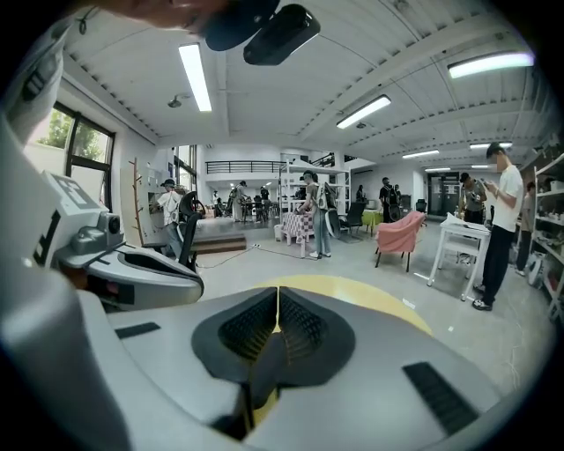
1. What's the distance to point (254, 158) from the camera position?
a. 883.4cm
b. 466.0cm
b. 466.0cm
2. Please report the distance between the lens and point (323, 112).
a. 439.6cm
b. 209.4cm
b. 209.4cm
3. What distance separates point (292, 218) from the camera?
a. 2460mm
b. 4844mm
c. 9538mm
a. 2460mm
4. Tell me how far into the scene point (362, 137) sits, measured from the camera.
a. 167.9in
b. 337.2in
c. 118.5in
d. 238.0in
c. 118.5in
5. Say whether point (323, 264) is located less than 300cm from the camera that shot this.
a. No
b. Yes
b. Yes
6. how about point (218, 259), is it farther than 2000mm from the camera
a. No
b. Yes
b. Yes
